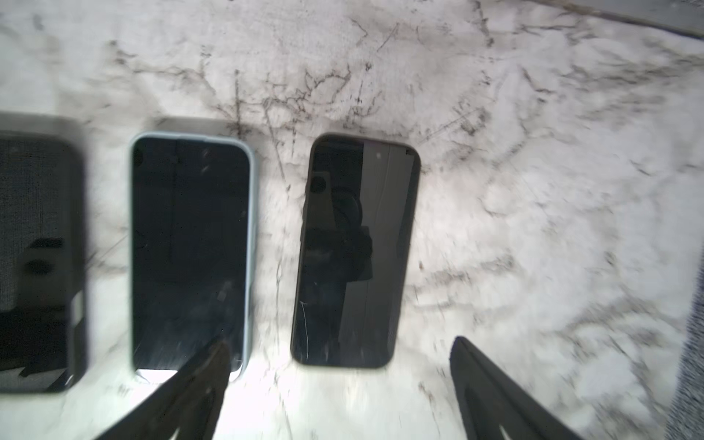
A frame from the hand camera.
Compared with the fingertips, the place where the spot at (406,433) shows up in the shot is lower.
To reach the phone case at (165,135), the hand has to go left.
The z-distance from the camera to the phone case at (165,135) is 14.6 centimeters.
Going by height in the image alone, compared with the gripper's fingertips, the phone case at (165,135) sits higher.
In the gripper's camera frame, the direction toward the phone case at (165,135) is up.
